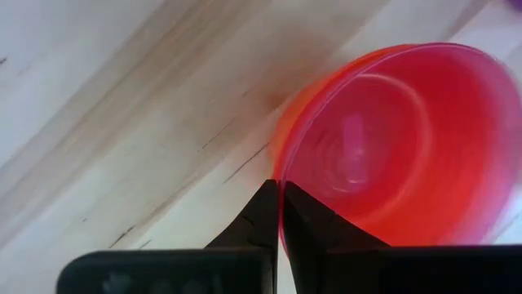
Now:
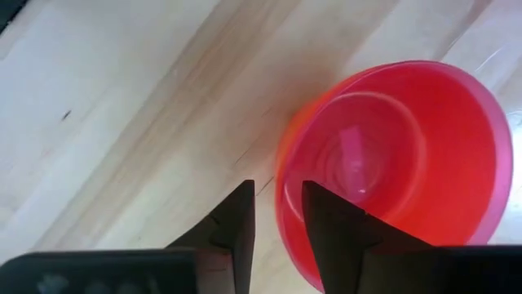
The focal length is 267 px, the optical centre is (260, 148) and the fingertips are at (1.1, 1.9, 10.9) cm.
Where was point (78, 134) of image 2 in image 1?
[17, 90]
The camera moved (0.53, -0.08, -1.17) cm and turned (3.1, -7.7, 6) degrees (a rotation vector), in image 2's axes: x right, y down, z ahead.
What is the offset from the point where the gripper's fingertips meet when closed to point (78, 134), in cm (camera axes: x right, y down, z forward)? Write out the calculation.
Same point in image 1: (17, 90)
Lens distortion: small
With the camera's turn undone = (17, 90) rotated by (-3.1, 7.7, -6) degrees = (74, 131)
Disparity in x = 74 − 78 = -4 px, too small to triangulate
Estimated depth ≈ 13.8 cm
Right of the camera = (x − centre x) × depth / focal length = (78 − 260) × 13.8 / 267 = -9.4 cm
Down from the camera = (y − centre y) × depth / focal length = (134 − 148) × 13.8 / 267 = -0.7 cm
From the fingertips = (right, down, depth) − fingertips = (-9.4, -0.7, 13.8) − (1.1, 1.9, 10.9) = (-10.5, -2.6, 2.9) cm
Between the fingers? no
